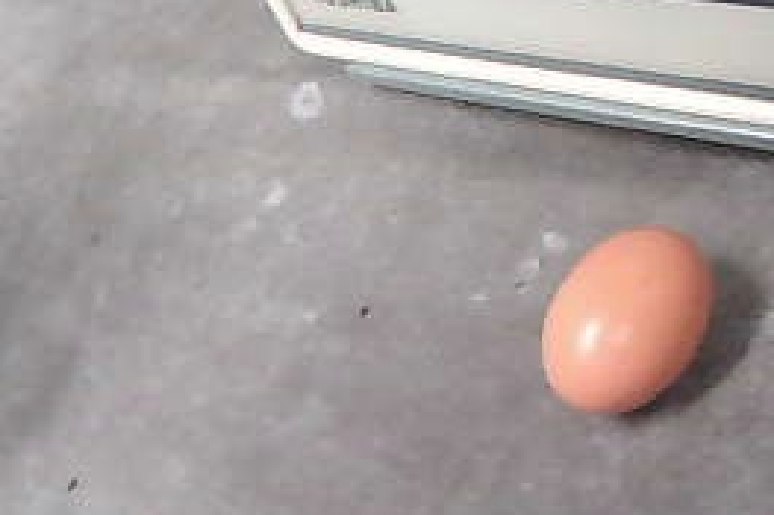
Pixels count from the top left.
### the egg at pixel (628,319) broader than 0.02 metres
Yes

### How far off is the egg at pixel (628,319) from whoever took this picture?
It's about 366 millimetres away.

